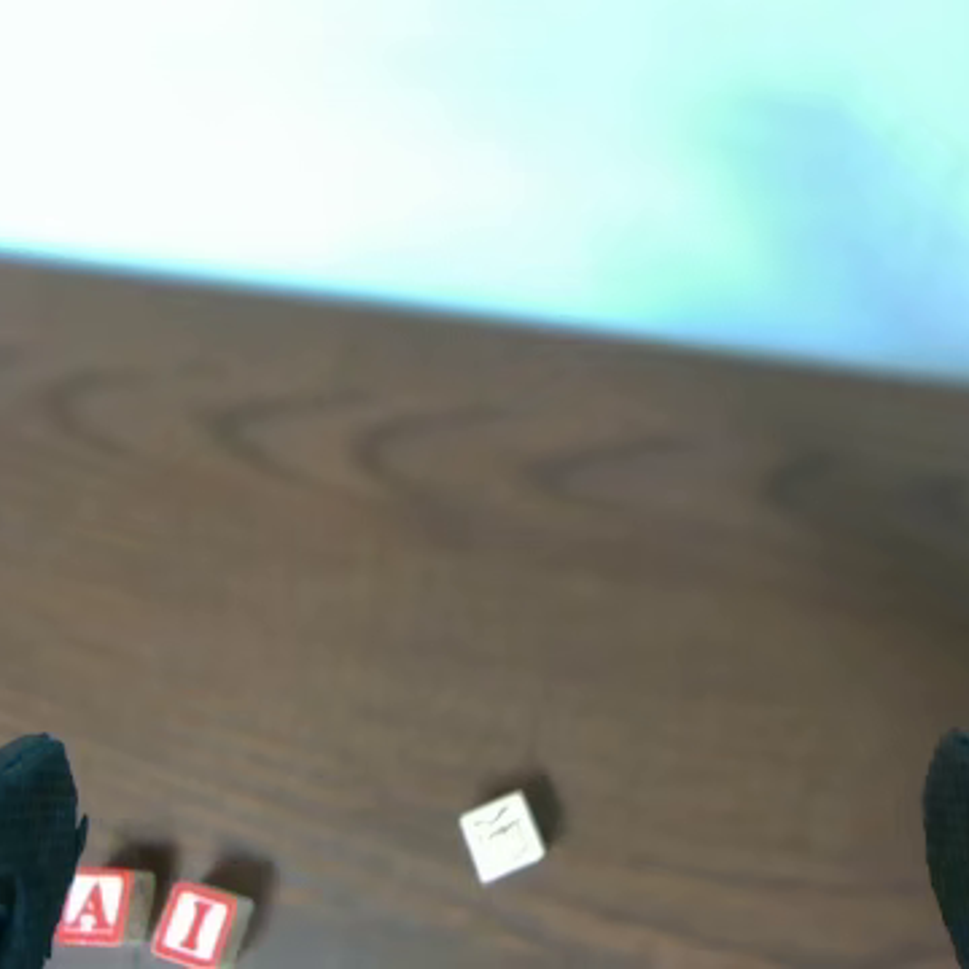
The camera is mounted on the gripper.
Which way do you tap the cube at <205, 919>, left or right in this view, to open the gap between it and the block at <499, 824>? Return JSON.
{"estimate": "left"}

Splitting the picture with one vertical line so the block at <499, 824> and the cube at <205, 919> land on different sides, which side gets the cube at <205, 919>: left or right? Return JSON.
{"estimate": "left"}

